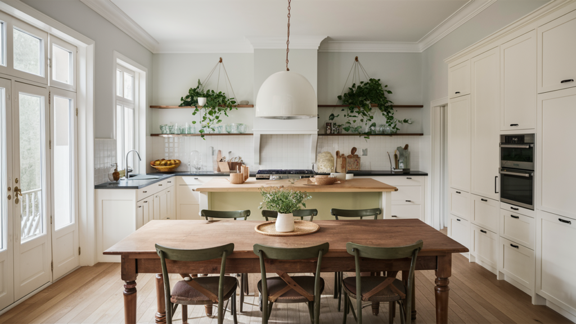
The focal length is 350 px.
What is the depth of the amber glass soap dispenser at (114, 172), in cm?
428.5
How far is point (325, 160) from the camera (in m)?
5.30
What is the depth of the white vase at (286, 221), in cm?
249.6
